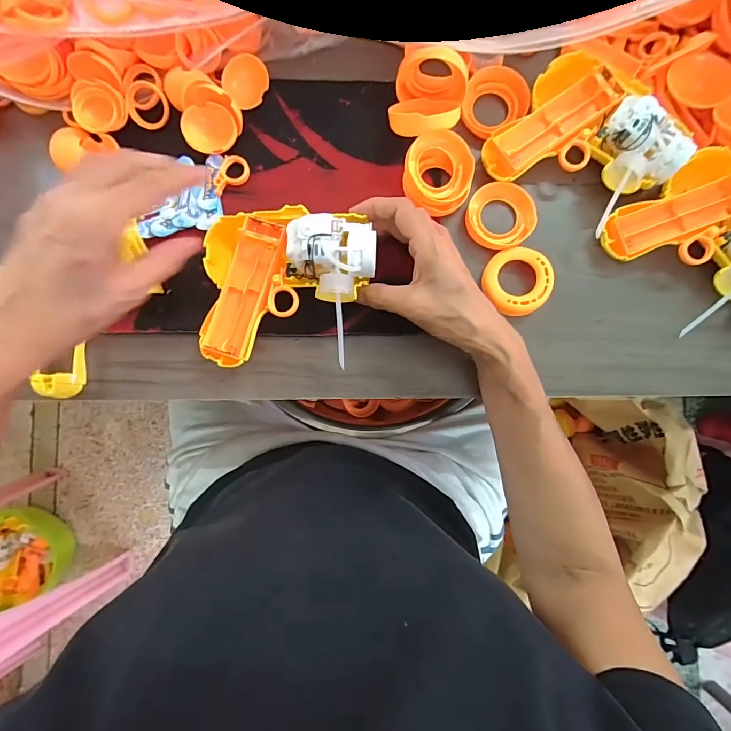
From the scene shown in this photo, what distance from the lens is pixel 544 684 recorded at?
18.2 cm

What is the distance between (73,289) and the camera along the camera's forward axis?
0.21 metres

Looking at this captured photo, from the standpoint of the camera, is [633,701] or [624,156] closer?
[633,701]

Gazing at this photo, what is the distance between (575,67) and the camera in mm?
332

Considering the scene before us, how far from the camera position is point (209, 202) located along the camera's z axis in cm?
35.1

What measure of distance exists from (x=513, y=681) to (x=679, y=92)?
0.47 metres

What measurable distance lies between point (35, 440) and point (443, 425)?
107.6 centimetres

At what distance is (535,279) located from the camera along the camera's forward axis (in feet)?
1.12

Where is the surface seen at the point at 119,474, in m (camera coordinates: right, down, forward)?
(-0.629, 0.279, 1.021)

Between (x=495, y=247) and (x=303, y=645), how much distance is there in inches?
12.34

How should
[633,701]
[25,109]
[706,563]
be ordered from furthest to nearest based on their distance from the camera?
[706,563] → [25,109] → [633,701]

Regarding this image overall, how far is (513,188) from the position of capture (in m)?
0.35

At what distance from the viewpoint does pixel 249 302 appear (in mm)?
323

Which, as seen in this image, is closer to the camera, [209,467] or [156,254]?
[156,254]

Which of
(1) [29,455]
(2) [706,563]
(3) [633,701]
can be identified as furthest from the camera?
(1) [29,455]

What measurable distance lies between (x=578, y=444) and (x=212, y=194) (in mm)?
731

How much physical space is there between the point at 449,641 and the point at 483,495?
0.31 meters

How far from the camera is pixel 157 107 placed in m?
0.35

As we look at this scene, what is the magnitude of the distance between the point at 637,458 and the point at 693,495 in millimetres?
128

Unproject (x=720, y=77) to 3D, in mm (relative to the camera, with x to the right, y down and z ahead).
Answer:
(305, -248, 343)

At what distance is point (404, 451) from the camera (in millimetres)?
466

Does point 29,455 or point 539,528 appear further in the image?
point 29,455

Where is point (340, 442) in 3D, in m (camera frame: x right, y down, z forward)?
(-0.028, 0.087, 0.454)
